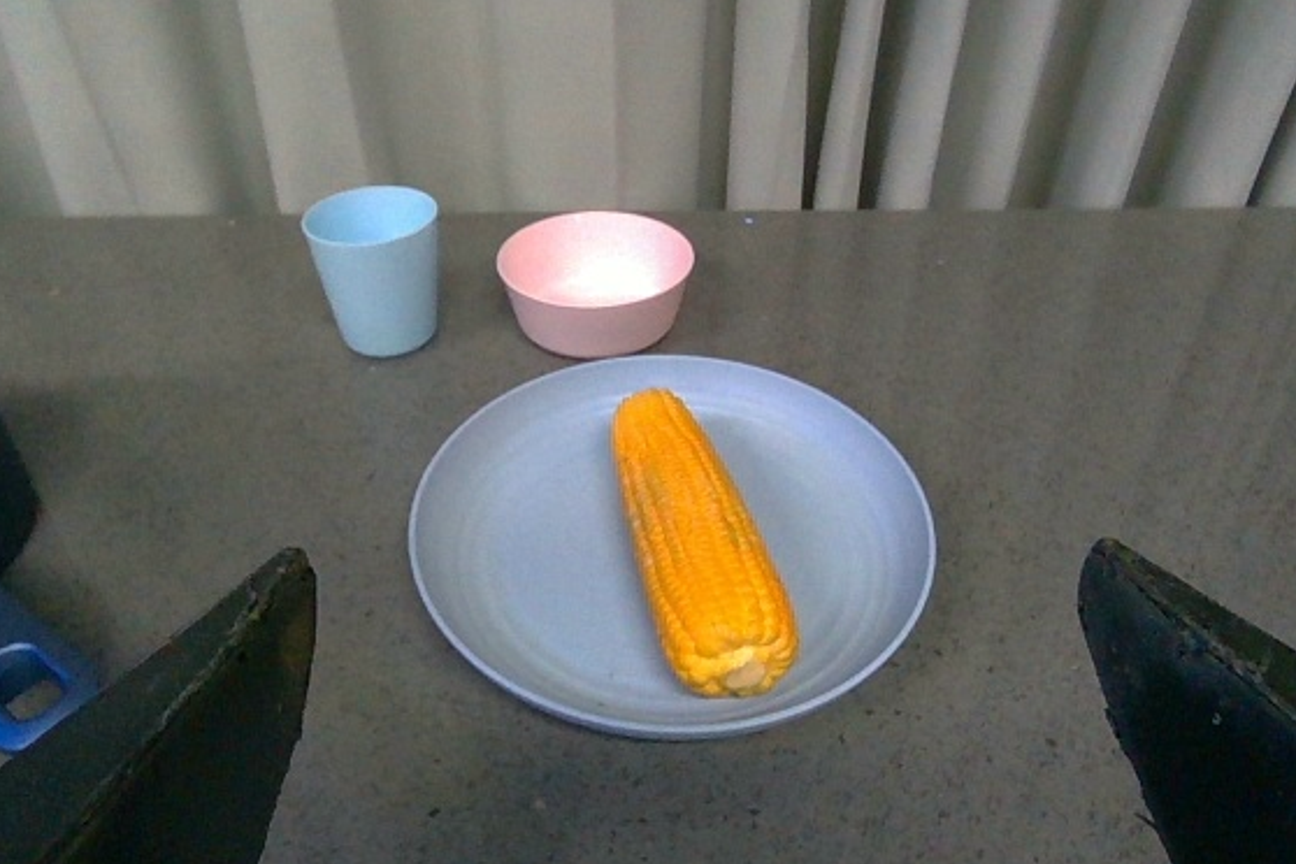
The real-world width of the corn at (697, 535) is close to 1.9in.
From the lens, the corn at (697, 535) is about 14.0in away.
